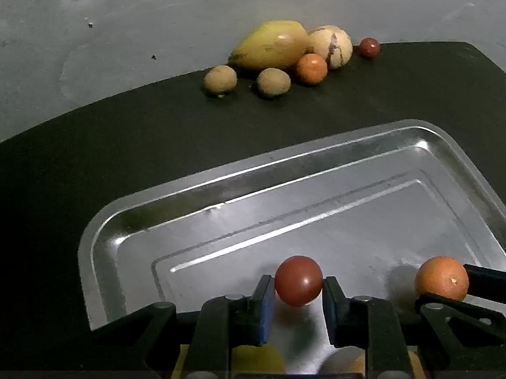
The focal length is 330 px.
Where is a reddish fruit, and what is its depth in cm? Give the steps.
Pixel: (298, 277)
Opposite edges: (286, 260), (311, 301)
Apparent span = √((311 - 286)² + (301 - 260)²) = 48 px
Real span ≈ 2.4 cm
Distance from the camera = focal length · real span / apparent span = 330 · 2.4 / 48 = 16.5 cm
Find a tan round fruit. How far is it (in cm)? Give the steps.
Pixel: (273, 83)
Opposite edges: (256, 82), (290, 82)
Apparent span = 290 - 256 = 34 px
Real span ≈ 2.9 cm
Distance from the camera = focal length · real span / apparent span = 330 · 2.9 / 34 = 28.1 cm
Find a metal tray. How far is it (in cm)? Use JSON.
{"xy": [371, 202], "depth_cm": 24.3}
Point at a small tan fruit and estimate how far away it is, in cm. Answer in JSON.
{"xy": [220, 79], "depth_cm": 26.1}
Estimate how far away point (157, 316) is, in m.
0.09
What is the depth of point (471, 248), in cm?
23.6
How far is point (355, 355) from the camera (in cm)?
18.5
